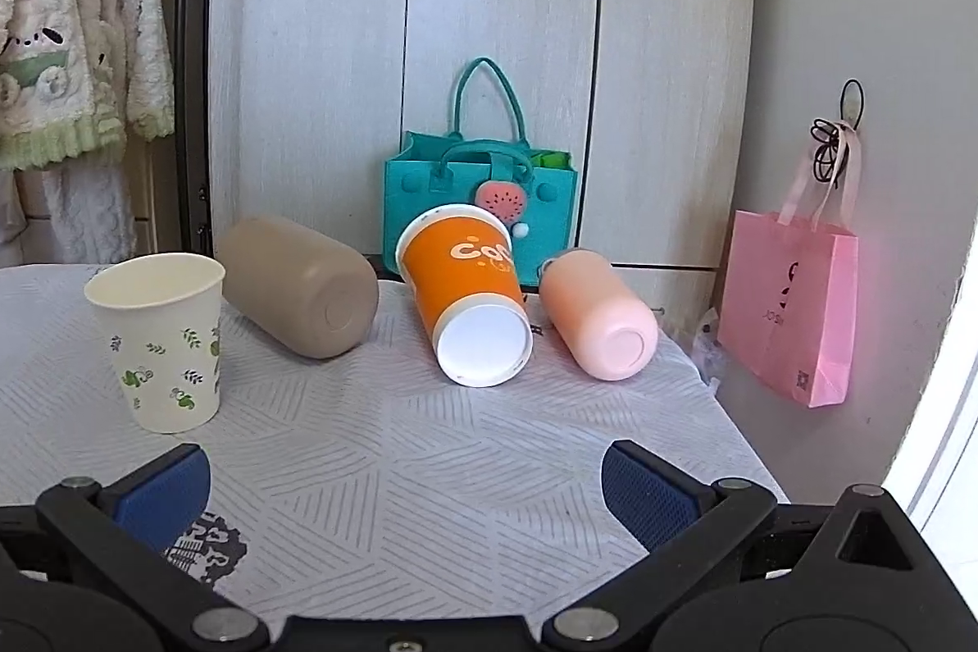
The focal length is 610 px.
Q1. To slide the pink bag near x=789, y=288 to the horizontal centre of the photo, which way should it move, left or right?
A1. left

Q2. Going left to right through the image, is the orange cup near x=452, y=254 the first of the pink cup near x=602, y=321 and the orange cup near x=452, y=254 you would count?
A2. yes

